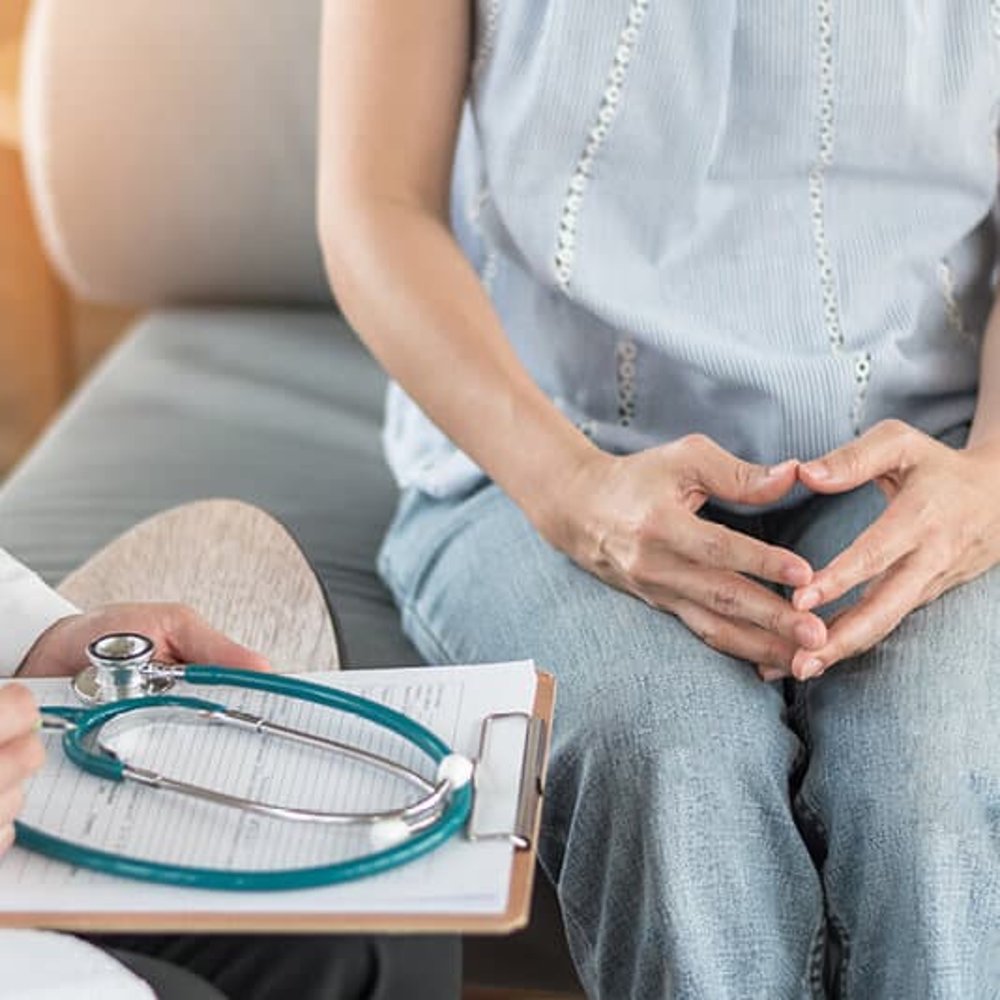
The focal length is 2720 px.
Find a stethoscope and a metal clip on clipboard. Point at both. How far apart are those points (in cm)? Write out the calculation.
Stethoscope: pixel (150, 701), depth ≈ 133.1 cm
Metal clip on clipboard: pixel (525, 785), depth ≈ 127.3 cm
Difference across the image ≈ 18.6 cm
Depth difference = 133.1 - 127.3 = 5.8 cm
Straight-line distance = √(difference across the image² + depth difference²) = √(18.6² + 5.8²) = 19.5 cm
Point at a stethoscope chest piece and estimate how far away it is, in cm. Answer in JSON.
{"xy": [120, 671], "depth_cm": 133.9}
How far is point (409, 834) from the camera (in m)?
1.24
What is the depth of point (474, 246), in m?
1.80
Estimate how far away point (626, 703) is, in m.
1.49
